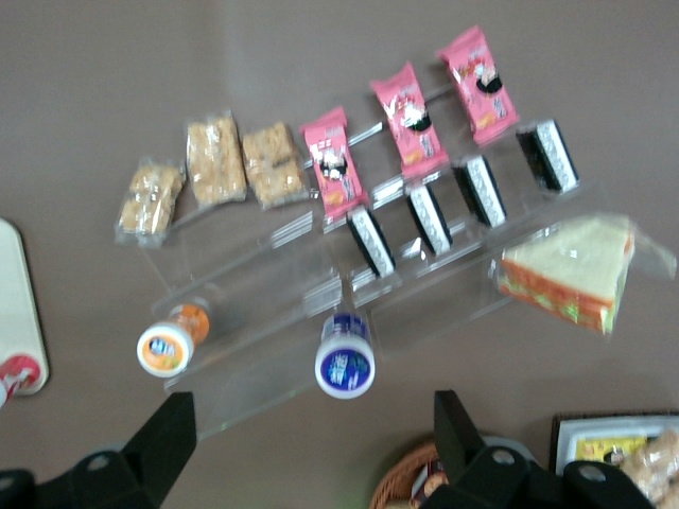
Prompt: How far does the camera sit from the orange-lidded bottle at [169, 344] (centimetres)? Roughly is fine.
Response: 43

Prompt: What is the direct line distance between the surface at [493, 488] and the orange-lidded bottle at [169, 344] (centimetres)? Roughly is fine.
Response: 41

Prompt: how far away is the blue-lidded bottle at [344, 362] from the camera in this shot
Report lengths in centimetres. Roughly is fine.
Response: 37

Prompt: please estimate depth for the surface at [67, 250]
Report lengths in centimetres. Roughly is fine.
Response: 59

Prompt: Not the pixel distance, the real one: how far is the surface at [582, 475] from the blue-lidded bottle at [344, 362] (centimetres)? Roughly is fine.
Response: 29

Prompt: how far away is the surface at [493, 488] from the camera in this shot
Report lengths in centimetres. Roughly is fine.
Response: 8

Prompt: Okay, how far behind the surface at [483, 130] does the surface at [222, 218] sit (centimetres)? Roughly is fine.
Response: 8

